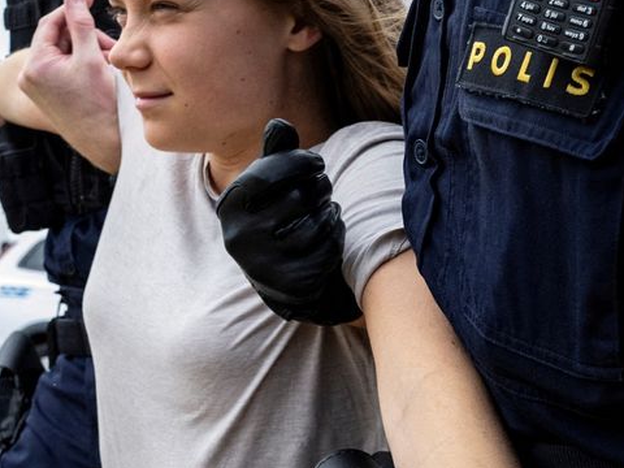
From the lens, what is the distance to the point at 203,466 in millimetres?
1501

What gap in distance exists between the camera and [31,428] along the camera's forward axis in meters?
2.13

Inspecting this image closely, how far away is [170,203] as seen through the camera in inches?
63.8

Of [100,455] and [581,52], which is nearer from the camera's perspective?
[581,52]

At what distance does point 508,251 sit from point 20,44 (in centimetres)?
150

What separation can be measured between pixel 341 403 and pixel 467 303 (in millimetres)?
410

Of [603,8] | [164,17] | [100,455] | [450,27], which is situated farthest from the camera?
[100,455]

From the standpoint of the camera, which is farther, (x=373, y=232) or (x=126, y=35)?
(x=126, y=35)

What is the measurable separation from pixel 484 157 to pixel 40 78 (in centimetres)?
93

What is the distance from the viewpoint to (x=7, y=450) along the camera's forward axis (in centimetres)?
221

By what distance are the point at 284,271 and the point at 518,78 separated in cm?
29

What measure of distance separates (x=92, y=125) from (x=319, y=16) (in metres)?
0.47

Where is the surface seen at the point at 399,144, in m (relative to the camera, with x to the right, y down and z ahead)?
(0.09, -0.09, 1.45)

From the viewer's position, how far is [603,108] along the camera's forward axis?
3.25 feet

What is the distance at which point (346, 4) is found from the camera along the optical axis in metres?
1.50

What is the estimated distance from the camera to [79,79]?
72.8 inches

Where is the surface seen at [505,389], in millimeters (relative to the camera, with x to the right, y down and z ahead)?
(155, 127, 1128)

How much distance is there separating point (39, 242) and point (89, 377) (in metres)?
7.06

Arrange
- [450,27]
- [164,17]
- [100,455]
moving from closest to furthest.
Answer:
[450,27]
[164,17]
[100,455]

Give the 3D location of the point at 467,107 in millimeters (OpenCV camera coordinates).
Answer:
(120, -99, 1099)

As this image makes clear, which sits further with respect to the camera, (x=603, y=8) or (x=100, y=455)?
(x=100, y=455)

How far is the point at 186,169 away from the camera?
1659 millimetres

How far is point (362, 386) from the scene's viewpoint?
4.93 ft
